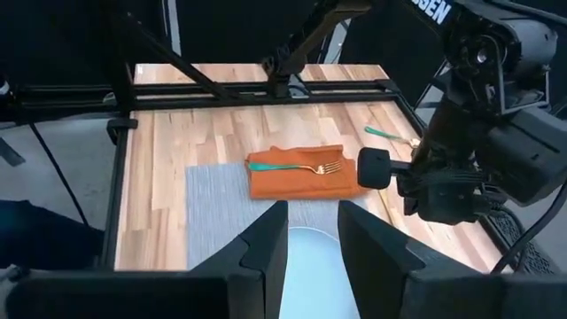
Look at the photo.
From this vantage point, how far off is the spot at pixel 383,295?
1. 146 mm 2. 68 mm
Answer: 2
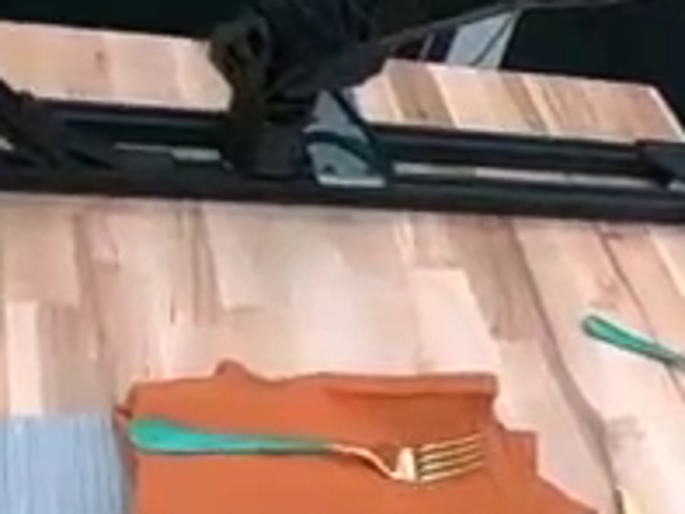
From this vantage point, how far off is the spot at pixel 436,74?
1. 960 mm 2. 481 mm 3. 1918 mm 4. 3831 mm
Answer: 1
